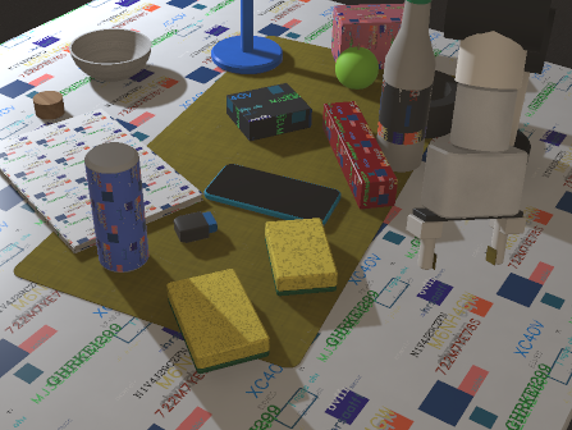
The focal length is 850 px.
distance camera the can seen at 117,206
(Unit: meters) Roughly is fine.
~0.85m

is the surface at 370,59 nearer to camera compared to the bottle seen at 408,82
no

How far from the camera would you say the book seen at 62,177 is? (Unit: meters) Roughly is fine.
~1.03m

